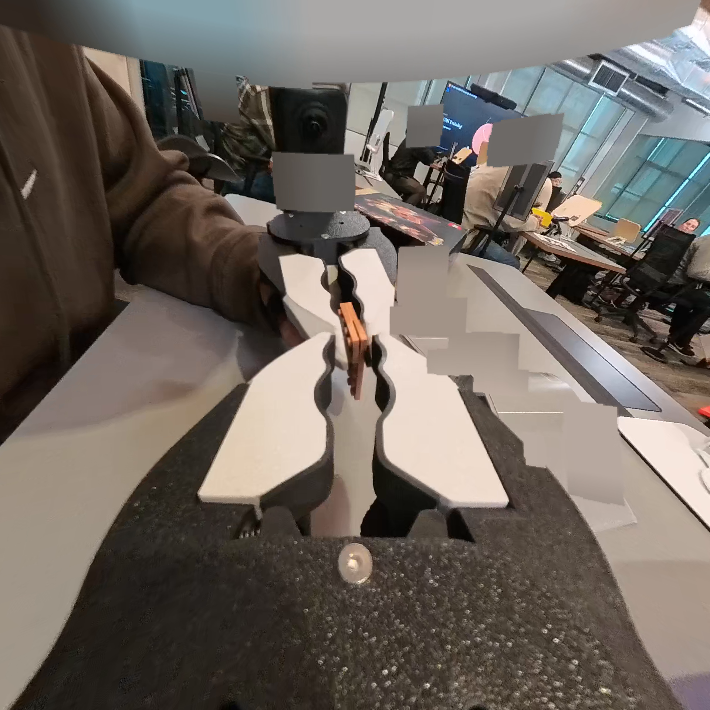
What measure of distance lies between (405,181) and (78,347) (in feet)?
13.671

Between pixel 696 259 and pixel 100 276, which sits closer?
pixel 100 276

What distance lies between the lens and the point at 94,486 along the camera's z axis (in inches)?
6.72

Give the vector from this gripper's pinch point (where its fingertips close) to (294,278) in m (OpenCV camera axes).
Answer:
(-0.036, -0.037, 0.032)

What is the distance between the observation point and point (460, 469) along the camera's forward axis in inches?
2.77

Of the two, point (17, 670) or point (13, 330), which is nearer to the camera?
point (17, 670)

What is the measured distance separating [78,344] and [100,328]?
0.027 metres

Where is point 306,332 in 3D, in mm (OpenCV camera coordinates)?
(-26, -12, 157)

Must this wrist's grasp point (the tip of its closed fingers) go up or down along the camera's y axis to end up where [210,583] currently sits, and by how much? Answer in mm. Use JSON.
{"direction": "down", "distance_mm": 44}

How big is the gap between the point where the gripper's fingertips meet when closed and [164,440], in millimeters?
156

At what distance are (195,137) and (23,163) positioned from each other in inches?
180.16

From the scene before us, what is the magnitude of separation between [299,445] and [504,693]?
5.4 centimetres

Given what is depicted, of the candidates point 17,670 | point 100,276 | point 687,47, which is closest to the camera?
point 17,670

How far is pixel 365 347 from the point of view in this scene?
14.7 centimetres

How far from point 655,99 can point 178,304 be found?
318.99 inches

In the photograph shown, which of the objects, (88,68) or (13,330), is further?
(88,68)

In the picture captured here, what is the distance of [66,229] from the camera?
212 millimetres

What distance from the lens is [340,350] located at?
147mm

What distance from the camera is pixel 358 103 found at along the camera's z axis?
195.78 inches

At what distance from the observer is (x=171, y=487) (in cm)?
6.5

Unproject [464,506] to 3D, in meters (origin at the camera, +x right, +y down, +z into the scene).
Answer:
(0.023, 0.032, 0.063)

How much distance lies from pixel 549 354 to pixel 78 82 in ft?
1.960

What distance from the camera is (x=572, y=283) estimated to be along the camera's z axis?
3.675m

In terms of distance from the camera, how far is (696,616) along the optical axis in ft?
0.688

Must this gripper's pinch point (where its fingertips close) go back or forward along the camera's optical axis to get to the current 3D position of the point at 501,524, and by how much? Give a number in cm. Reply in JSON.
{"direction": "back", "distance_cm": 8.5}

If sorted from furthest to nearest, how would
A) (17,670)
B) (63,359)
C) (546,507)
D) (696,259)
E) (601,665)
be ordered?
(696,259) → (63,359) → (17,670) → (546,507) → (601,665)

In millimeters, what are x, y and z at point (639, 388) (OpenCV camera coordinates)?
(445, 52, 465)
